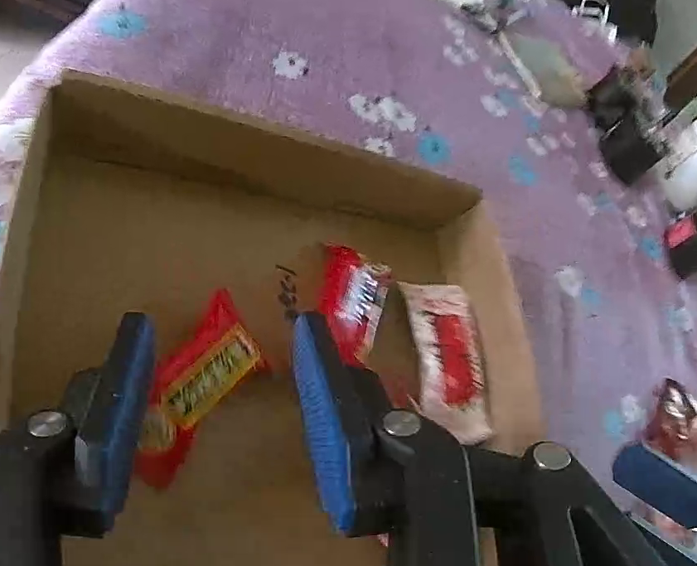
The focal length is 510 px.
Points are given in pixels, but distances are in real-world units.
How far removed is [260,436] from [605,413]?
0.784 feet

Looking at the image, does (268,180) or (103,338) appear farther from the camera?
(268,180)

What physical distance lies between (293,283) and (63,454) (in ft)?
0.43

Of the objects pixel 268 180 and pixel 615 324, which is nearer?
pixel 268 180

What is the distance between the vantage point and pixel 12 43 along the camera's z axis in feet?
2.91

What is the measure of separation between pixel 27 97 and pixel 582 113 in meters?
0.48

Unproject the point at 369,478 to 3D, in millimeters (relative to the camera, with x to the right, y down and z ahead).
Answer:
(5, 31, 79)

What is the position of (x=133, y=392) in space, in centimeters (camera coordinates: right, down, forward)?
(-3.9, 2.2, 8.9)

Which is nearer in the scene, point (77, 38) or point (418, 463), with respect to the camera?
point (418, 463)

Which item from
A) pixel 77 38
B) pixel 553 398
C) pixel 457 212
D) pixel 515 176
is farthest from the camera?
pixel 515 176

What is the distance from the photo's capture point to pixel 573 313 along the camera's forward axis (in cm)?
30.9

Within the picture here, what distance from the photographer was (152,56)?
20.0cm

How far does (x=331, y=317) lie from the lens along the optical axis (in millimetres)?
187

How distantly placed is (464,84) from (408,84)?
0.07 m

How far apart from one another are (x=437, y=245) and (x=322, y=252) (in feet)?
0.23

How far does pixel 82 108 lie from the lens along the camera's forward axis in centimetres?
14.4

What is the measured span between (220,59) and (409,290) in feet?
0.46

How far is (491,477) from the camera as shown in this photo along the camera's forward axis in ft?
0.27

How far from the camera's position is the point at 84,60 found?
0.596ft

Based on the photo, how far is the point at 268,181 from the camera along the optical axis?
0.19 meters

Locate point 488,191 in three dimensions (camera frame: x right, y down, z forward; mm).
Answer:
(88, -53, 305)

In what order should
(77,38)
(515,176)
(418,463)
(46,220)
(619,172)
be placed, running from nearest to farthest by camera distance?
(418,463) < (46,220) < (77,38) < (515,176) < (619,172)

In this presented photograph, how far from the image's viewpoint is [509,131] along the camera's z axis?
0.35 metres
